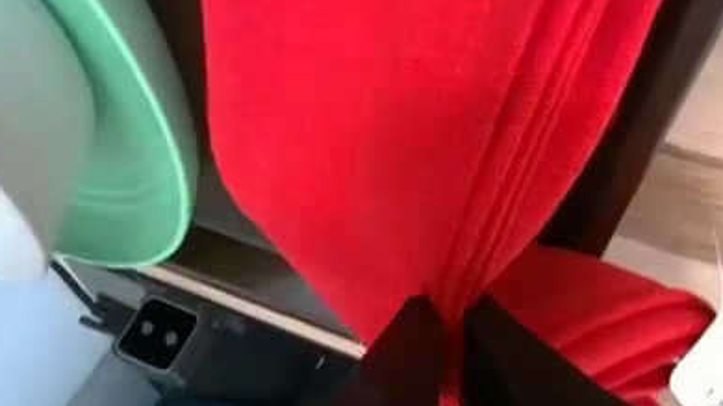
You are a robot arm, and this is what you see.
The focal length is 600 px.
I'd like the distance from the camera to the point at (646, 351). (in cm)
12.3cm
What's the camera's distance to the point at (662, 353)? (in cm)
12.4cm
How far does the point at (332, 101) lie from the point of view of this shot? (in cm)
12.6cm
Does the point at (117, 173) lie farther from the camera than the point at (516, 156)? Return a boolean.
true
